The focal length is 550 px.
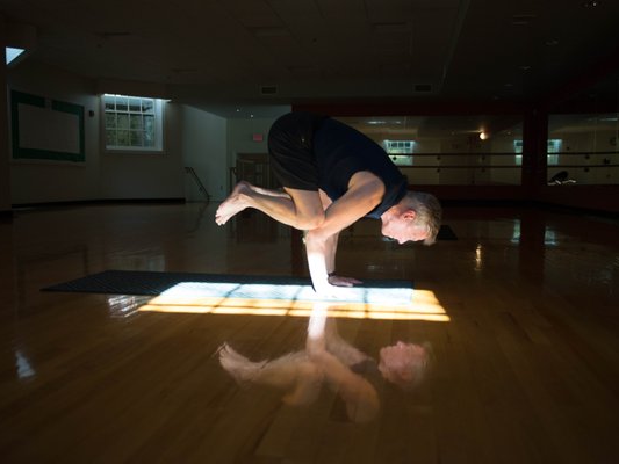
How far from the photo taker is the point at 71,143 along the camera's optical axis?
1298 centimetres

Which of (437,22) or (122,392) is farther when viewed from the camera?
(437,22)

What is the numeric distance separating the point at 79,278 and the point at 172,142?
1246cm

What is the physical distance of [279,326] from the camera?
7.04 feet

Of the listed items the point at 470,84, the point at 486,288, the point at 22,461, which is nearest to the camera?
the point at 22,461

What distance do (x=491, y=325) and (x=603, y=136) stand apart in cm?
871

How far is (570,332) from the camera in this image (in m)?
2.08

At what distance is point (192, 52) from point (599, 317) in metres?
9.58

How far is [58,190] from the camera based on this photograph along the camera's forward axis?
12.6m

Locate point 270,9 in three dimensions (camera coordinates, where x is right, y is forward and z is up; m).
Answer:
(-0.55, 7.73, 3.13)

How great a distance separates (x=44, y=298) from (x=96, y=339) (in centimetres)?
85

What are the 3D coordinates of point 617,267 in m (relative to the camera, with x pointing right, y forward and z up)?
(2.14, 3.76, -0.25)

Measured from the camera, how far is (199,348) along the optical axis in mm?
1852

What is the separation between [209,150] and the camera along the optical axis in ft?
56.2

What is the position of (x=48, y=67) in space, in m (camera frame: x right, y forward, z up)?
(-5.68, 12.05, 3.57)

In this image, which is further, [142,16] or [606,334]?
[142,16]

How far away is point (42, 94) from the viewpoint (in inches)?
469

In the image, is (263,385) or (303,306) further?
(303,306)

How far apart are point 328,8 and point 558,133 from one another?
695 centimetres

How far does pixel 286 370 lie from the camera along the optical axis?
1.63 m

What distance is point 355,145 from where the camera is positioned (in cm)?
229

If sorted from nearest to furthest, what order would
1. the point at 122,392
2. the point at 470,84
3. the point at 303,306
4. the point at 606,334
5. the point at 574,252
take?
the point at 122,392
the point at 606,334
the point at 303,306
the point at 574,252
the point at 470,84

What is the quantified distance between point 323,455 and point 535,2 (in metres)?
6.54
